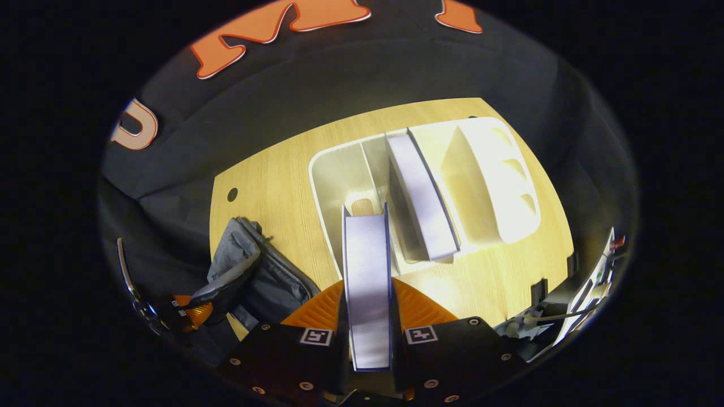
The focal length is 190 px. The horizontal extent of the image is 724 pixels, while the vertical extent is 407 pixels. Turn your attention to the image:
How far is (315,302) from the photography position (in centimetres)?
10.1

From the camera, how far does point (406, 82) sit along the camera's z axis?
369 millimetres

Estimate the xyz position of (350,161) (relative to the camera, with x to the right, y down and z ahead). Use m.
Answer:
(-0.021, -0.086, 0.288)

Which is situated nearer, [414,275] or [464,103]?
[414,275]

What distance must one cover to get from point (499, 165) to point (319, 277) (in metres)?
0.441

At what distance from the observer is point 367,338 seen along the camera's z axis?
0.329 ft

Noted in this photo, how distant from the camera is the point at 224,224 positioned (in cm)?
49.1

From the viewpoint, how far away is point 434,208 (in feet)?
0.511

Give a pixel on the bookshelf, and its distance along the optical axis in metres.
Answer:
[334,175], 0.308 metres

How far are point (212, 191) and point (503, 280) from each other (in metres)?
1.007

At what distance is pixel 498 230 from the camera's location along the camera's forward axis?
21.3 cm

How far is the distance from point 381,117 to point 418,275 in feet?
1.602

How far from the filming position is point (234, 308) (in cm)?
34.6

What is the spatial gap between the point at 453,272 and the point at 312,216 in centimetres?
35.6

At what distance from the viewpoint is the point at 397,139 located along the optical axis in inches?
7.77

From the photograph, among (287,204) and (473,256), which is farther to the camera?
(287,204)

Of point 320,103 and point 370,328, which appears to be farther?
point 320,103

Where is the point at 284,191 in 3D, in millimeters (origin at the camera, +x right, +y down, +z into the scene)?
(-220, -51, 471)

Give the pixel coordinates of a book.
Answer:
[366,265]
